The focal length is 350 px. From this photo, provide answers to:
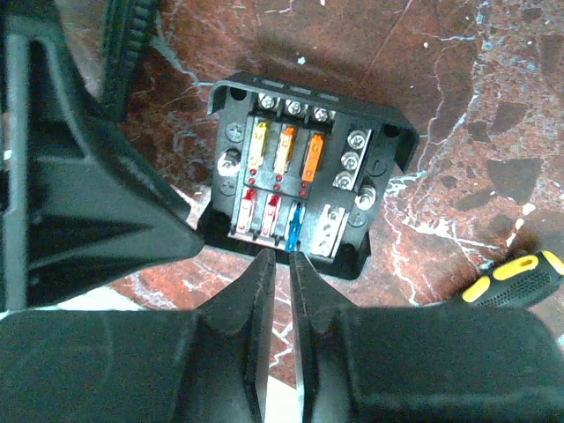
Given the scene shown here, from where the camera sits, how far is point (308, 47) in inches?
6.18

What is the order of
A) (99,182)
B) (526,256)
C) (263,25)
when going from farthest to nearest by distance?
1. (526,256)
2. (263,25)
3. (99,182)

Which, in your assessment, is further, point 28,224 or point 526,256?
point 526,256

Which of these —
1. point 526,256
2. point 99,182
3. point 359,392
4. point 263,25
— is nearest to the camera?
point 359,392

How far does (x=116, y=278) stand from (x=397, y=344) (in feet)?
0.471

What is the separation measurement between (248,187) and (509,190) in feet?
0.440

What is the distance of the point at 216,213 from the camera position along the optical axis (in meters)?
0.189

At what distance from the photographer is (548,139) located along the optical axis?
0.535 feet

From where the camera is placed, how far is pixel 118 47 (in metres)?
0.152

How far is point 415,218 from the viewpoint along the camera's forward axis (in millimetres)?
192

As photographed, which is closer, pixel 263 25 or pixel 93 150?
pixel 93 150

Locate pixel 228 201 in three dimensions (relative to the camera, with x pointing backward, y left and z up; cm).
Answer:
(-18.7, 3.0, 0.7)

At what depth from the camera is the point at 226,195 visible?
7.30 inches

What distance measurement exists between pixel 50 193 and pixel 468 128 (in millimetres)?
177

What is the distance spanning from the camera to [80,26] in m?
0.165

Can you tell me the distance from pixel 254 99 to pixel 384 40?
6.3 cm

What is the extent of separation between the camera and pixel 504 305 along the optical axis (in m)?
0.184

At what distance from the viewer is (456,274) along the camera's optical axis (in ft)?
0.677

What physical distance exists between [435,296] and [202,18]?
203mm

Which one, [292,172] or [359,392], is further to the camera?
[292,172]

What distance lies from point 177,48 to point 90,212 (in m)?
0.090

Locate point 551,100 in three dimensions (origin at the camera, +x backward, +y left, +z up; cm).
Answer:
(-15.5, -12.1, 5.2)

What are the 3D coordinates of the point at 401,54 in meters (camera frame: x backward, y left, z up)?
(-0.154, -0.052, 0.072)
